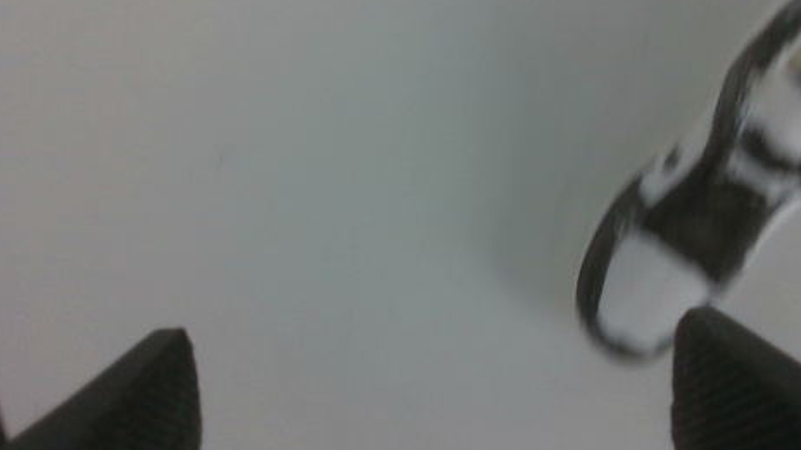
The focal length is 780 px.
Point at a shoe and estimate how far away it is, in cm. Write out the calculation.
Location: (694, 212)
Opposite edges: (696, 128), (792, 209)
Size in the image = √((792 - 696)² + (209 - 128)²) = 126 px
Actual size ≈ 4.4 cm
Depth = focal length · actual size / size in the image = 780 · 4.4 / 126 = 27.2 cm
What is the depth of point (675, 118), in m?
0.337
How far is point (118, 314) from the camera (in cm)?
36.6
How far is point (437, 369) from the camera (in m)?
0.345
